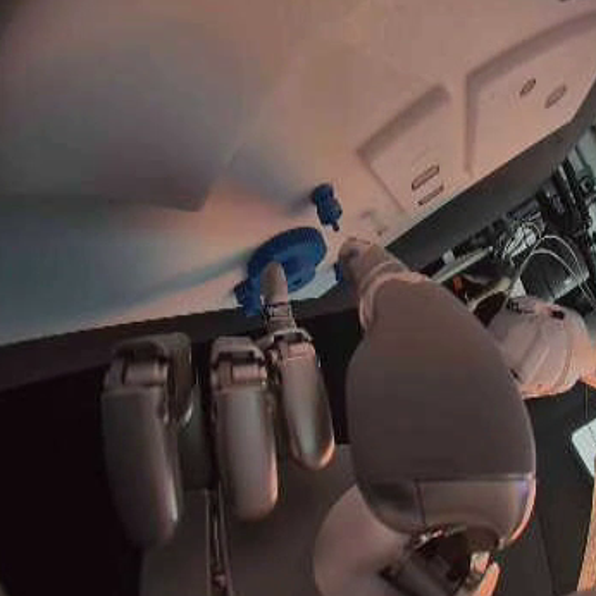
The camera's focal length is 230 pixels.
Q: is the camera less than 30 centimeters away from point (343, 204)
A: yes
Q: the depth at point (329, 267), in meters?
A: About 0.245 meters.
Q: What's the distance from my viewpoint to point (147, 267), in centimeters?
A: That's 11.2 centimeters.
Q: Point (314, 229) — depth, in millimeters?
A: It's about 155 millimeters away.
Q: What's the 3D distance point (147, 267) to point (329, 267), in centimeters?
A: About 17.5 centimeters.
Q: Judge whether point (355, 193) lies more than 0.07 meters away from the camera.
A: yes
